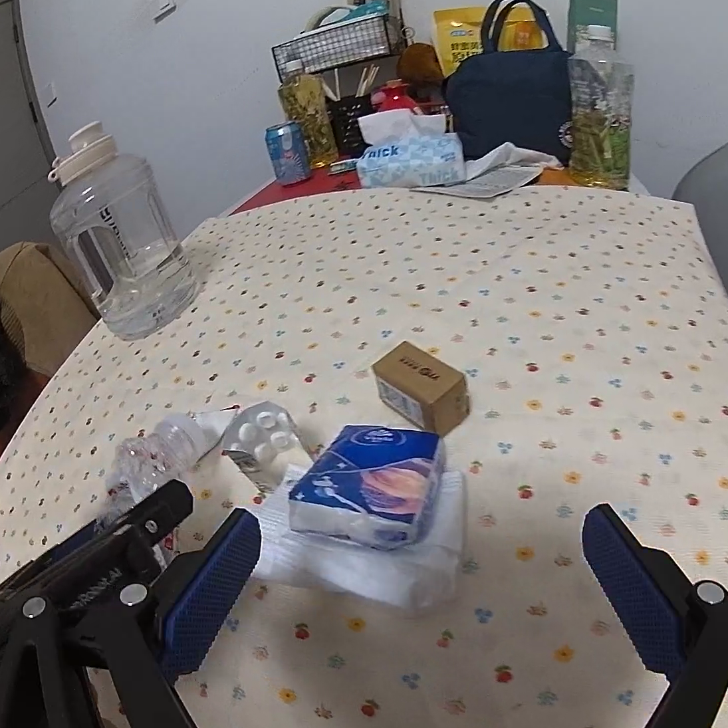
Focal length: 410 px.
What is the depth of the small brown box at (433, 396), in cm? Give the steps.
Real size ≈ 5.8 cm
Endpoints: (375, 361), (467, 416)
Size in the image = √((467 - 375)² + (416 - 361)²) = 107 px
Depth = focal length × real size / size in the image = 410 × 5.8 / 107 = 22.2 cm
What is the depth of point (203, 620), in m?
0.070
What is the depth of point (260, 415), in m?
0.196
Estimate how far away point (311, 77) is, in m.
0.579
